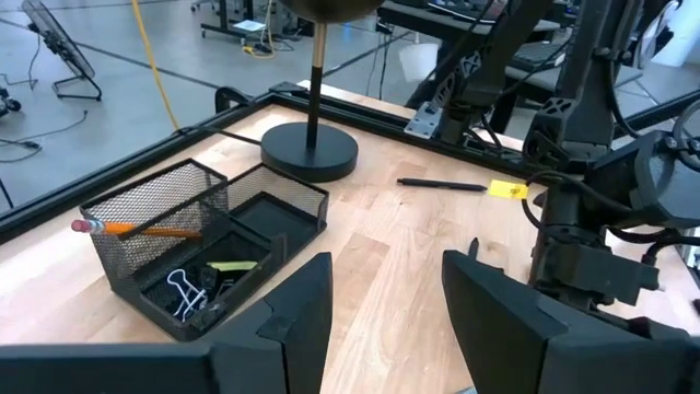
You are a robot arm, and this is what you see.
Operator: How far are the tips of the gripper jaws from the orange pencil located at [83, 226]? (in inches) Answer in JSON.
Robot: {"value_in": 8.3}
